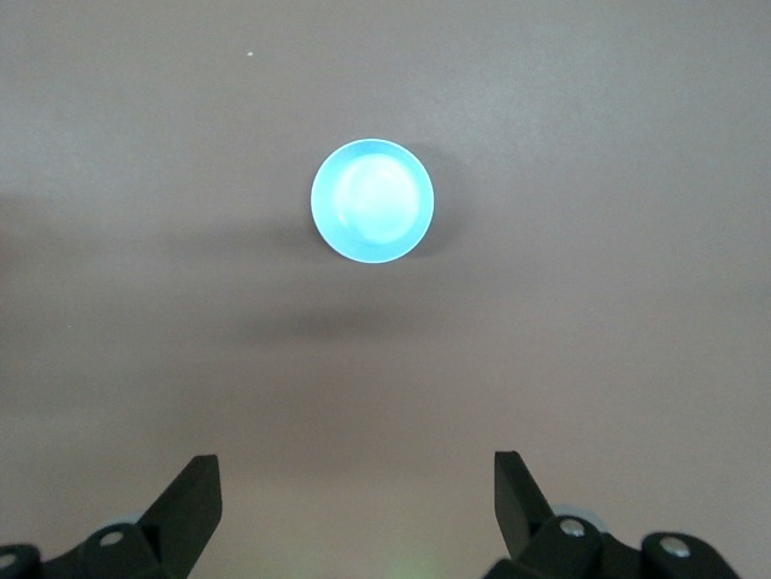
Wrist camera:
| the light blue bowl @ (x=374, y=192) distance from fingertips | 36.1 centimetres |
